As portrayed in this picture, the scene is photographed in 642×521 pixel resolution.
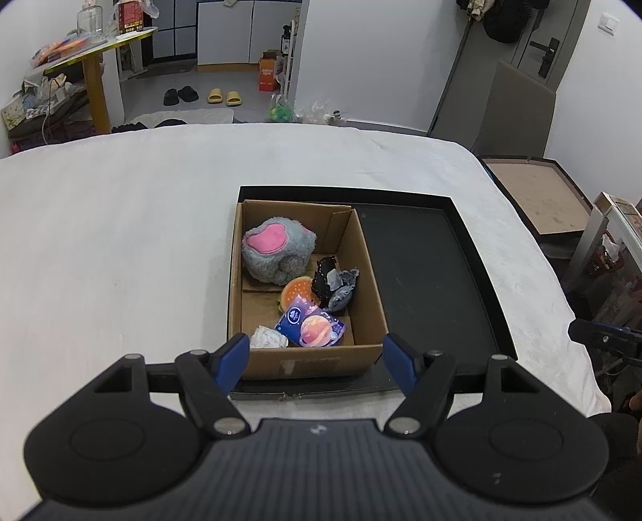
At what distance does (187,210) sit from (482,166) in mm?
791

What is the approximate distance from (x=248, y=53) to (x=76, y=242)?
2.489m

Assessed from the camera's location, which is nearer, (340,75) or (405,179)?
(405,179)

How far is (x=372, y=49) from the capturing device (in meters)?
1.277

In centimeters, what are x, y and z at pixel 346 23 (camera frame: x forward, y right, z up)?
(114.0, 14.7, 123.8)

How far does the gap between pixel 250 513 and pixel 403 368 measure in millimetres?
82

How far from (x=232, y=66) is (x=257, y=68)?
0.224m

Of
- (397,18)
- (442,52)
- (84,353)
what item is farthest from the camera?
(442,52)

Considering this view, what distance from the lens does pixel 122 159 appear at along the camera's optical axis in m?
0.554

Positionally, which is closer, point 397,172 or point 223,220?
point 223,220

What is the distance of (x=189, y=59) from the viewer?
2322 millimetres

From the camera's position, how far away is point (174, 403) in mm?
284

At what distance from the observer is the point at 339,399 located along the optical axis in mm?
334

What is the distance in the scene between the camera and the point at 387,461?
0.158 feet

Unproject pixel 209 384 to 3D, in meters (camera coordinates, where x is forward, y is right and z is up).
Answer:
(0.076, -0.030, -0.033)

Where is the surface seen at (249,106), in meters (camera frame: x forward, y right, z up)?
(1.715, -0.444, 1.049)

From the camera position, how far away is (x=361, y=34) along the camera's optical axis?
3.922 feet

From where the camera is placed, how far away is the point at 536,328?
427 millimetres

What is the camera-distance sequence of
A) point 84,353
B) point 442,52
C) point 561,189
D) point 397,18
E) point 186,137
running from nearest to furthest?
point 84,353, point 186,137, point 561,189, point 397,18, point 442,52

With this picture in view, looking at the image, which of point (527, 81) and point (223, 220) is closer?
point (223, 220)

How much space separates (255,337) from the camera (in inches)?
12.33

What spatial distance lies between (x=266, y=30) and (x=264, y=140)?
7.053 ft

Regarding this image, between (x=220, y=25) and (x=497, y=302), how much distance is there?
275.0 cm
